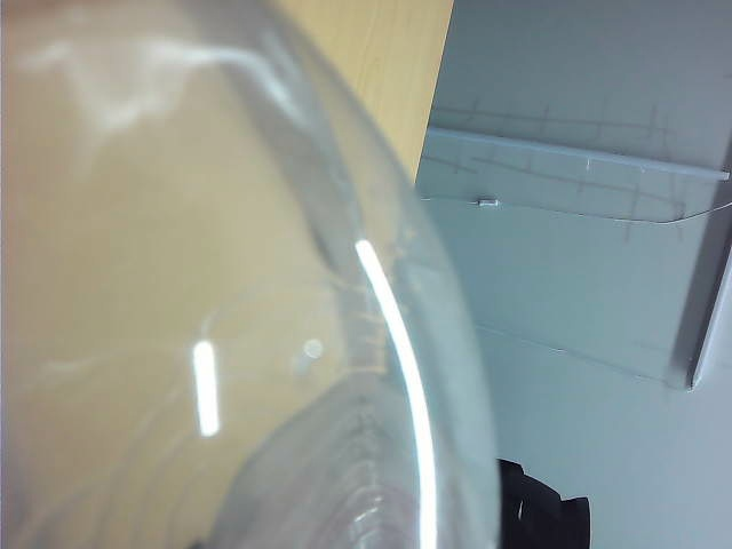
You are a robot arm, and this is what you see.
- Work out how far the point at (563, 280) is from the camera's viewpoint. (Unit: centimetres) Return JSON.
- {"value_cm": 167}
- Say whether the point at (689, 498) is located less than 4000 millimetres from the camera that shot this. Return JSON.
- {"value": true}
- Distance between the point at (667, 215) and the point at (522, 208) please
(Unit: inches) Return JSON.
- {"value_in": 16}
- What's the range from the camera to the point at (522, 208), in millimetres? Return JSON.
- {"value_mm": 1708}
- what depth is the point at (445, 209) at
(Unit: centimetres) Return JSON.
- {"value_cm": 179}
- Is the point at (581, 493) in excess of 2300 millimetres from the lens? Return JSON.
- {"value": false}
